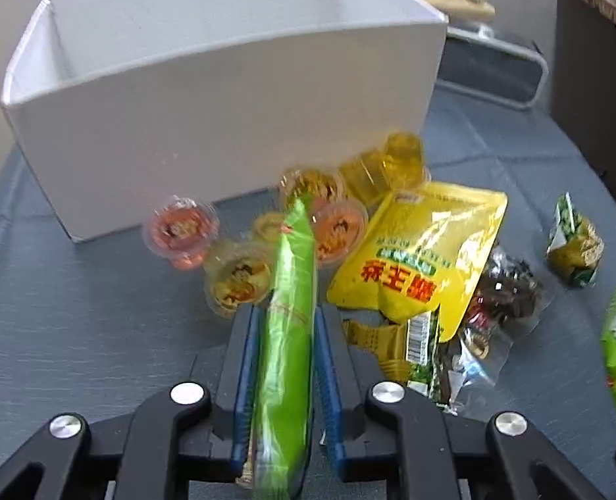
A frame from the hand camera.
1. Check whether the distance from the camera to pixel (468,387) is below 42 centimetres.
Yep.
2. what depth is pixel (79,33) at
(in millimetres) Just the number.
301
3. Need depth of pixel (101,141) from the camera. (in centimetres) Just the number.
20.2
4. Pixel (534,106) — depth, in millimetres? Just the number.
388
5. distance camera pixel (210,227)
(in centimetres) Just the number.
23.4
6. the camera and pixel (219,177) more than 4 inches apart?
Yep.
